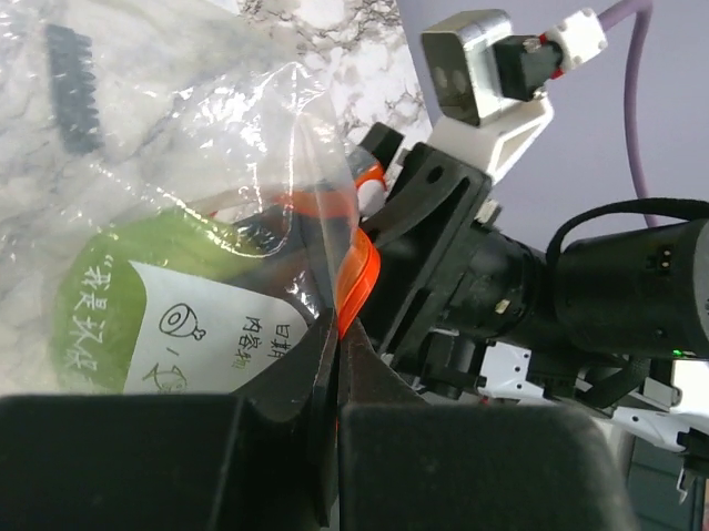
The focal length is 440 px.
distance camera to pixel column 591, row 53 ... 16.5 cm.
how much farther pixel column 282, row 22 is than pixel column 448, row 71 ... 22.9 cm.
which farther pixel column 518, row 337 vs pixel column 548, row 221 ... Pixel column 548, row 221.
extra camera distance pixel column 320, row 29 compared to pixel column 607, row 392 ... 21.7 cm.
